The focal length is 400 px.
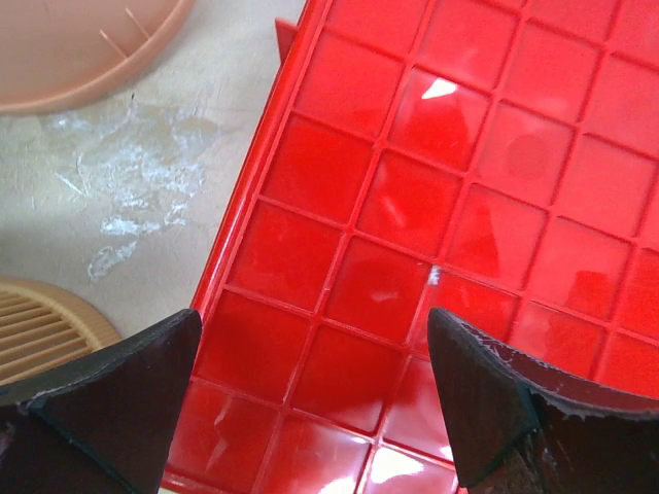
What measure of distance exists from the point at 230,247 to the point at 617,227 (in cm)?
16.4

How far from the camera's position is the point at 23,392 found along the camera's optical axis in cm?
7.4

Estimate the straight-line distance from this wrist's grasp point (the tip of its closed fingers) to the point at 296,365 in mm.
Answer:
26

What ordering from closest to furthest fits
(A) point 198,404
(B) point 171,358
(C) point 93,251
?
(B) point 171,358 → (A) point 198,404 → (C) point 93,251

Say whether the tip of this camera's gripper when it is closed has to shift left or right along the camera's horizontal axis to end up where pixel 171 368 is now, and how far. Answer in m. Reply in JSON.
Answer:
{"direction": "left", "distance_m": 0.042}

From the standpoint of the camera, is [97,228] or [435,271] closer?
[435,271]

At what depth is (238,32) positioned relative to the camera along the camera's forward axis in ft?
0.789

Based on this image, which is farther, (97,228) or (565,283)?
(97,228)

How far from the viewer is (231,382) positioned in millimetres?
159

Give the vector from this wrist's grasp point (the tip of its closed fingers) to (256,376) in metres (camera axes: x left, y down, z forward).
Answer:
(0.023, 0.025, 0.012)

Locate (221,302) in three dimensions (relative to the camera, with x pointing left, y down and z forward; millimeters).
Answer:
(45, 21, 160)

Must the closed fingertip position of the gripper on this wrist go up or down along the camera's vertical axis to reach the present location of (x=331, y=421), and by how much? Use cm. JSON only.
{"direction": "down", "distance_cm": 4.4}

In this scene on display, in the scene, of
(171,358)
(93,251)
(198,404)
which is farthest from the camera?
(93,251)

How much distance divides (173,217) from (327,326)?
0.420 ft

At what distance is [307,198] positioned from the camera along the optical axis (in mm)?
164

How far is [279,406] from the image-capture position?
0.160 m

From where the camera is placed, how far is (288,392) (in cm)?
16.0

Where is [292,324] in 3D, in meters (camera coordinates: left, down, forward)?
(0.017, 0.030, 0.162)

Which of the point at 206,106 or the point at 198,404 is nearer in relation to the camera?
the point at 198,404

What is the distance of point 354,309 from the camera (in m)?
0.164

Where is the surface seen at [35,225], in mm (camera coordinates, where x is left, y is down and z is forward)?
(175, -14, 232)

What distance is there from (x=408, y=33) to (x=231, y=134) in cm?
11.8

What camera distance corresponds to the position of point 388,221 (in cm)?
16.6

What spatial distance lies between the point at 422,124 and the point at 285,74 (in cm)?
6.1

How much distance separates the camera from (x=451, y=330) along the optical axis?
0.390ft

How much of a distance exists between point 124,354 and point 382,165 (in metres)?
0.117

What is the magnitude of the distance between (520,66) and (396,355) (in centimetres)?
13.5
